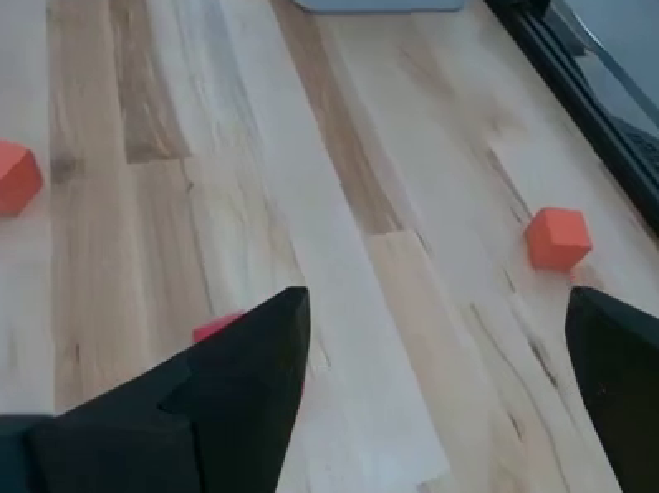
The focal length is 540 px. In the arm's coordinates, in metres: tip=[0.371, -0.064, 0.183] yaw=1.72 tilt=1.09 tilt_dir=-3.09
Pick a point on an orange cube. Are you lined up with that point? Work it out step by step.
Orange cube: at (560, 237)
Spot straight below the gripper: below the picture
Error right in the picture ≈ 0.129 m
Error up in the picture ≈ 0.163 m
Picture right, in the arm's axes = (cos(yaw), sin(yaw)) = (cos(1.72), sin(1.72)) = (-0.149, 0.989)
Picture up, in the arm's axes = (-sin(yaw), cos(yaw)) = (-0.989, -0.149)
Move = error right × picture right + error up × picture up = 0.129 × (-0.149, 0.989) + 0.163 × (-0.989, -0.149) = (-0.180, 0.103) m
Goal = tip + move = (0.371, -0.064) + (-0.180, 0.103) = (0.191, 0.039) m
Distance to move = √((-0.180)² + 0.103²) = 0.207 m
Lined up (within 0.02 m)? 0.207 ≥ 0.02, so no
